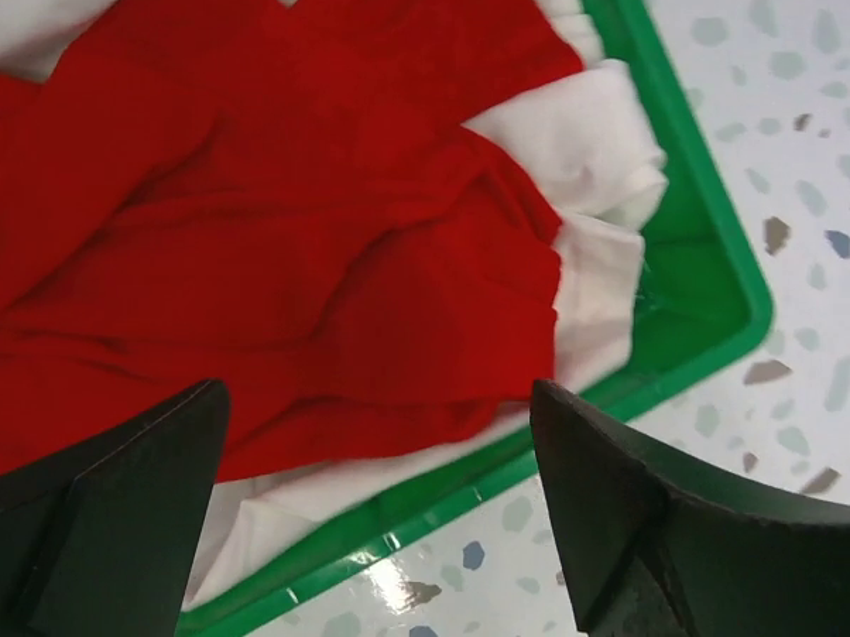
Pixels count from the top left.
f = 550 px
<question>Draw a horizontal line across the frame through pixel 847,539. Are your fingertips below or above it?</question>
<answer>above</answer>
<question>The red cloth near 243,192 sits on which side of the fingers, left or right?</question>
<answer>left</answer>
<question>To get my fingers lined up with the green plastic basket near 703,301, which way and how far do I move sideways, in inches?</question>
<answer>5.5 in right</answer>
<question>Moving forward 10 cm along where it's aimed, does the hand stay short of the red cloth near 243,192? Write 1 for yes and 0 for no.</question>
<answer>0</answer>
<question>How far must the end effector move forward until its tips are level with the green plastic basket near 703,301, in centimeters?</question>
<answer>8.1 cm</answer>
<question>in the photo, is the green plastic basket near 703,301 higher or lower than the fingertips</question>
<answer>higher</answer>
